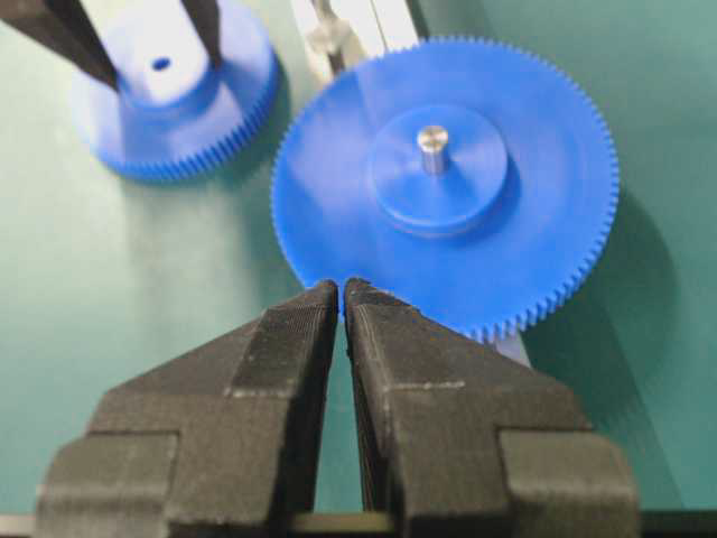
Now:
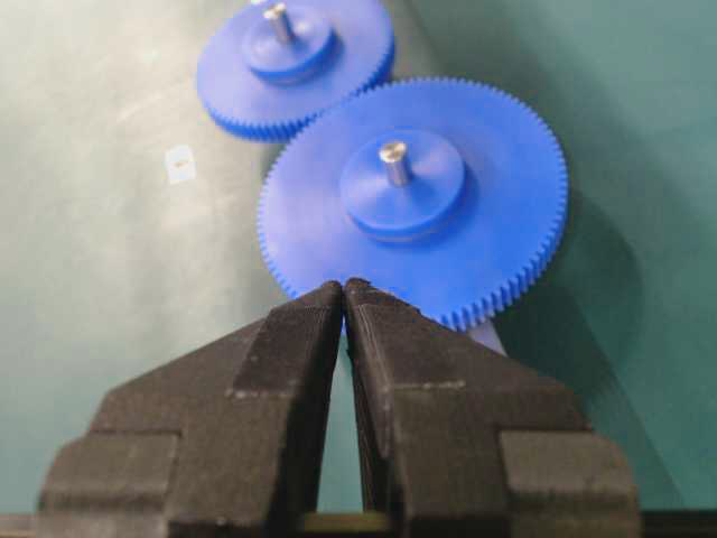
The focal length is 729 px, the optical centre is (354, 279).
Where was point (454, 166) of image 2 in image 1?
[496, 157]
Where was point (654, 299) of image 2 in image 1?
[690, 315]
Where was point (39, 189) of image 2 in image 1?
[19, 109]
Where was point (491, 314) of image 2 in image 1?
[522, 329]
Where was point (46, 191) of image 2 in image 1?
[27, 111]
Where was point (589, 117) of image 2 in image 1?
[639, 93]
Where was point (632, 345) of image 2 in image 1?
[662, 364]
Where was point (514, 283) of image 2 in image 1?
[552, 300]
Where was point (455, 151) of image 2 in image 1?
[498, 138]
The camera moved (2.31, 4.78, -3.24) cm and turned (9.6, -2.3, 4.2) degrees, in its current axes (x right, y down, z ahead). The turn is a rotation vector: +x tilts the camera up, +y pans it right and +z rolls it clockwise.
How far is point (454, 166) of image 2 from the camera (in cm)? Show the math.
Same point in image 1: (496, 157)
Lens distortion: small
Without the rotation = (496, 157) rotated by (-9.6, 2.3, -4.2) degrees = (519, 269)
Disparity in y = 269 − 166 = 103 px
Pixels from centre = 269 − 279 = -10 px
Depth = (focal length × move down − pixels from centre × move ahead) ÷ disparity = (729 × 4.78 − (-10) × (-3.24)) ÷ 103 = (3484.62 − 32.4) ÷ 103 = 3452.22 ÷ 103 = 33.5 cm
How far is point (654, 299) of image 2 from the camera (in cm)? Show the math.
Same point in image 1: (690, 315)
Lens distortion: small
Without the rotation = (690, 315) rotated by (-9.6, 2.3, -4.2) degrees = (740, 414)
Disparity in y = 414 − 299 = 115 px
Pixels from centre = 414 − 279 = 135 px
Depth = (focal length × move down − pixels from centre × move ahead) ÷ disparity = (729 × 4.78 − 135 × (-3.24)) ÷ 115 = (3484.62 − (-437.4)) ÷ 115 = 3922.02 ÷ 115 = 34.1 cm
